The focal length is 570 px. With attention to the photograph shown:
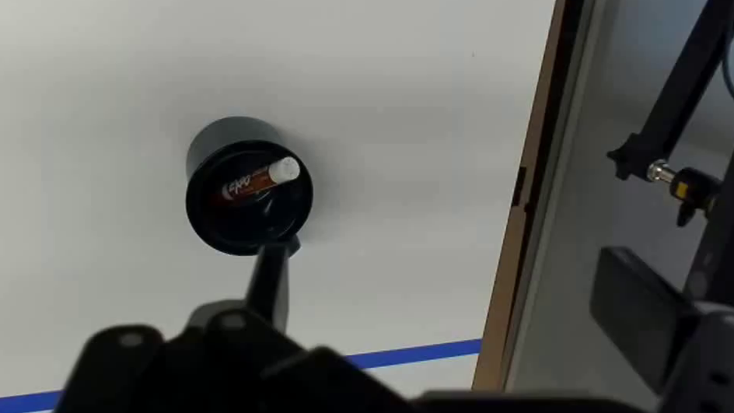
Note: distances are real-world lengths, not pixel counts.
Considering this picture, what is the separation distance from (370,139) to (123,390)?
0.498m

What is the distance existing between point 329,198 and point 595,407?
0.499 m

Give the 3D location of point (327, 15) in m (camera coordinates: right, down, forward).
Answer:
(-0.036, -0.173, 0.515)

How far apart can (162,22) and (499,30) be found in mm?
325

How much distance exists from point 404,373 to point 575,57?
113.8cm

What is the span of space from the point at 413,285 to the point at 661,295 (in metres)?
0.543

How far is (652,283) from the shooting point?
0.137 m

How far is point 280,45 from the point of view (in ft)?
1.674

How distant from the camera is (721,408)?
88mm

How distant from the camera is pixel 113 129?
1.600ft

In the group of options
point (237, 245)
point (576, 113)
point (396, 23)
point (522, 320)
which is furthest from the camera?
point (522, 320)

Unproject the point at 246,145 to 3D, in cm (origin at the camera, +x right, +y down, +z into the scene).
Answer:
(-9.7, -4.9, 45.1)

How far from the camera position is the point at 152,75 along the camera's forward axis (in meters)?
0.482

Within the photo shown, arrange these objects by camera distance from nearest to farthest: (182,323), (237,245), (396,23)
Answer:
(237,245) < (396,23) < (182,323)

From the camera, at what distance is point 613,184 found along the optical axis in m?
1.453

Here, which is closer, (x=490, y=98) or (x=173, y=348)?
(x=173, y=348)

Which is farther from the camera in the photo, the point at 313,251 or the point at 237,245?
the point at 313,251

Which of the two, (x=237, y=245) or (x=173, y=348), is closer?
(x=173, y=348)

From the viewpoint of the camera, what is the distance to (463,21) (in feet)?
1.848

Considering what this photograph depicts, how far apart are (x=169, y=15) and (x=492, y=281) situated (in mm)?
471

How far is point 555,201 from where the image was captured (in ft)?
5.439

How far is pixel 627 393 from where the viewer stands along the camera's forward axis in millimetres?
1434

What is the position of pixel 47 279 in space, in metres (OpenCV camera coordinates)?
(-0.302, 0.069, 0.520)
